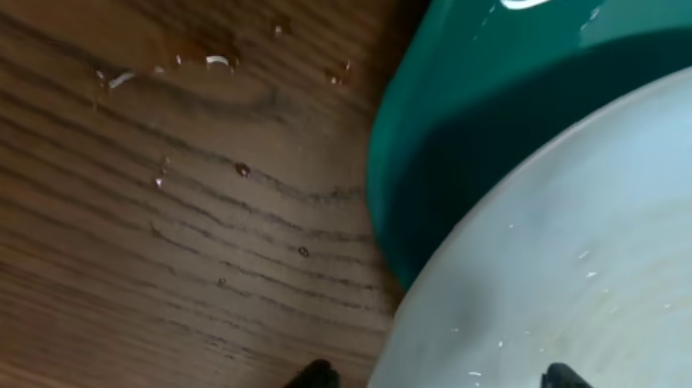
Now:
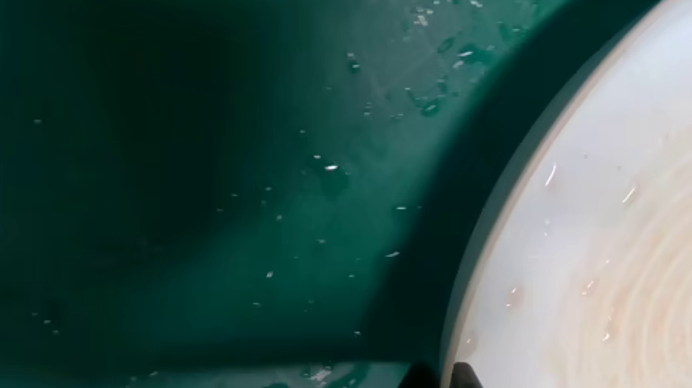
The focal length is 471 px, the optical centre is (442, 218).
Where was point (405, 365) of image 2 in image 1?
on the gripper
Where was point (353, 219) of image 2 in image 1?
out of view
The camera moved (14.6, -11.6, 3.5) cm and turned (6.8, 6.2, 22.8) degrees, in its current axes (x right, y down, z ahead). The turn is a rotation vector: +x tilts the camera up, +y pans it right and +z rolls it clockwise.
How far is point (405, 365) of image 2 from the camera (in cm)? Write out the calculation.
Same point in image 1: it moves with the camera, so can't triangulate
Depth ≈ 10.5 cm
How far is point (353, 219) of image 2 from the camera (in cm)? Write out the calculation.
Same point in image 1: out of view, so can't triangulate
Depth ≈ 9.1 cm
